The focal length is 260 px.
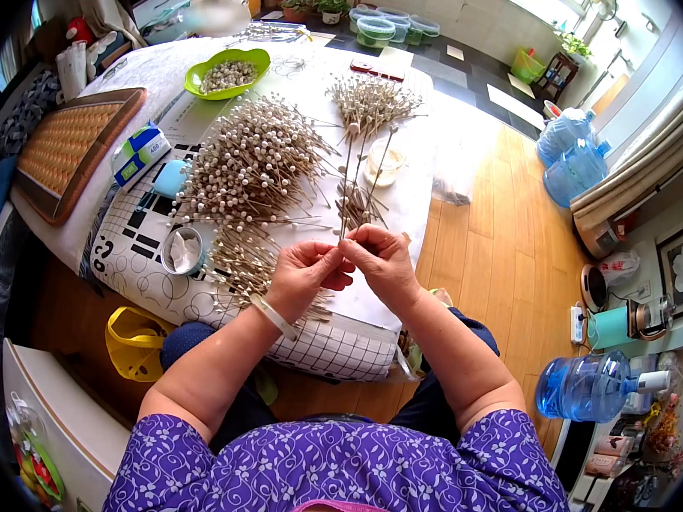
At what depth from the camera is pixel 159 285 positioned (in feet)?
1.266

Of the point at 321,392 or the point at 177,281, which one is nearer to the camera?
the point at 177,281

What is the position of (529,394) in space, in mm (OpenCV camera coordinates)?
(743, 562, 737)

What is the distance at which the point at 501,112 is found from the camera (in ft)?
4.360

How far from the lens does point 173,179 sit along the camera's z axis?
0.443 meters

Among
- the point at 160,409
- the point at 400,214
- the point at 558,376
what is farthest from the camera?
the point at 558,376

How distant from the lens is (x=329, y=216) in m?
0.460

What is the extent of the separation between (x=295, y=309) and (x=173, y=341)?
0.652 ft

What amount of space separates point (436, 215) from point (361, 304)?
26.42 inches

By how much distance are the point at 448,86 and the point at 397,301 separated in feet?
5.700

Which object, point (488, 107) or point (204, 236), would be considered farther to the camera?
point (488, 107)

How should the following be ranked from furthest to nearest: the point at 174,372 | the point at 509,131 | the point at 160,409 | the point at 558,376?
the point at 509,131 → the point at 558,376 → the point at 174,372 → the point at 160,409

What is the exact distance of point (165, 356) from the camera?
0.987 ft

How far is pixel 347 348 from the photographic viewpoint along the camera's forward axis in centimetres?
39.3

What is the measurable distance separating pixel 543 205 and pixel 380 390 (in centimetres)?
120.3

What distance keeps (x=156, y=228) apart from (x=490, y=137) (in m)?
1.505

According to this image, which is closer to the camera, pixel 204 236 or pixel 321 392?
pixel 204 236

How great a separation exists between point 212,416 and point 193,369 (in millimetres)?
68

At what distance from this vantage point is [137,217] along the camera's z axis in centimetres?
42.0

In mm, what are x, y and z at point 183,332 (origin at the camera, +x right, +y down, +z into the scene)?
(-229, 111, 320)

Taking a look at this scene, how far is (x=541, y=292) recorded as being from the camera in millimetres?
893

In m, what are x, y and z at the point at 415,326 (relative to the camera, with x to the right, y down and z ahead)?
(0.089, 0.085, 0.301)

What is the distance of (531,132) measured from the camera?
4.296 ft
